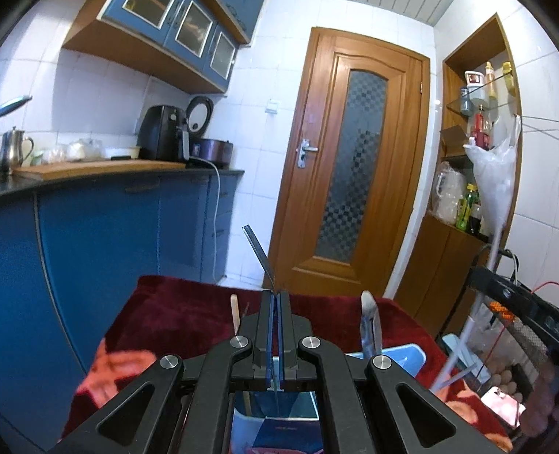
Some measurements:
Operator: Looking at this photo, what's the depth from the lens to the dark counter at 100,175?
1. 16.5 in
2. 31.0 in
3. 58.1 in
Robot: 1. 16.5 in
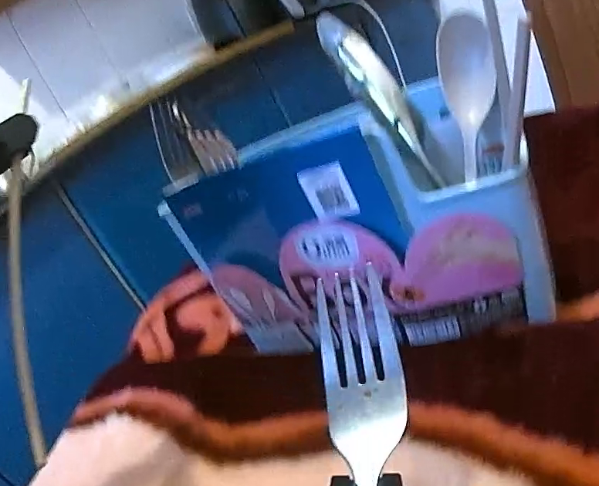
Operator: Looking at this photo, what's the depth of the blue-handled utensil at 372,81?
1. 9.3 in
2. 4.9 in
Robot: 1. 9.3 in
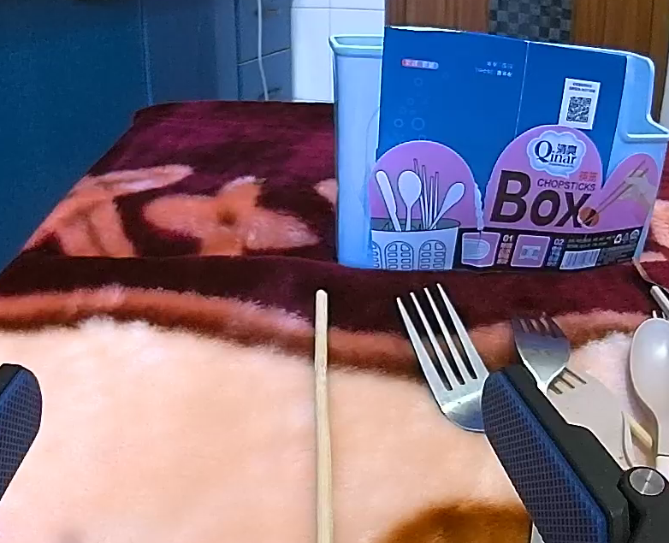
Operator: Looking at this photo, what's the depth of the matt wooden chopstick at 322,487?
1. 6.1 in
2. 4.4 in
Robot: 1. 6.1 in
